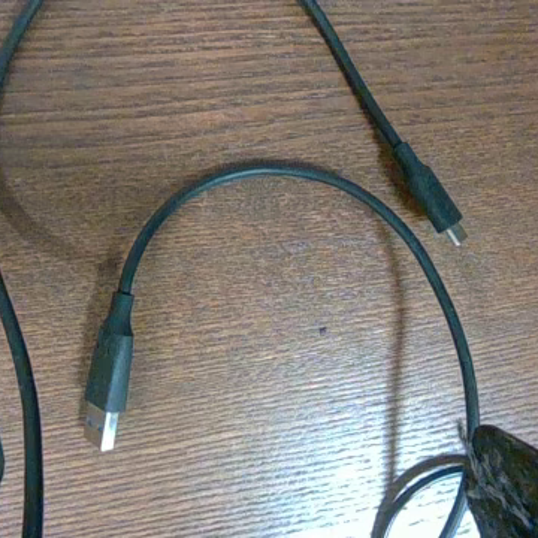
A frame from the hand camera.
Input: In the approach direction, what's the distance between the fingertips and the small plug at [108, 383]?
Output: About 5.5 cm.
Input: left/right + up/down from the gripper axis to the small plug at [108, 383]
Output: Left: 4.2 cm, down: 2.8 cm.
